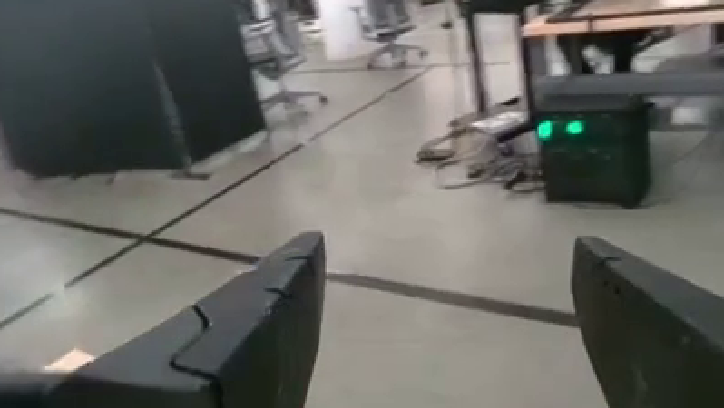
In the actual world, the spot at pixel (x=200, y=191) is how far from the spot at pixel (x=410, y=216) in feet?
5.8 ft.

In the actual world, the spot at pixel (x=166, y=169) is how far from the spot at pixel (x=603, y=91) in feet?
10.7 ft.

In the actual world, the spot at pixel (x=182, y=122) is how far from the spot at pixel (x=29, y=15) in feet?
4.7 ft.

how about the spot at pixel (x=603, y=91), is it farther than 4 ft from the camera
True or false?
True.

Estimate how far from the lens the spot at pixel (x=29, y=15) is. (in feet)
14.7 ft.

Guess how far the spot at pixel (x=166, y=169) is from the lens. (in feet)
15.0 ft.

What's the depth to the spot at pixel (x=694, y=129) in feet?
10.7 ft.

